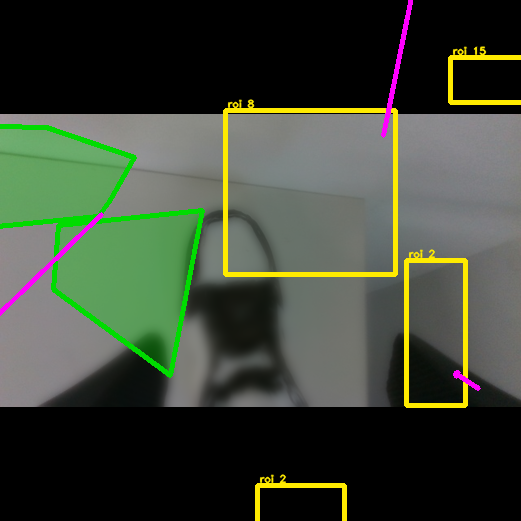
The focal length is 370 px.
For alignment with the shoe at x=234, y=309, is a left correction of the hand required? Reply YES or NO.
YES.
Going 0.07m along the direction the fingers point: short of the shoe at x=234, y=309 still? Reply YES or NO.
NO.
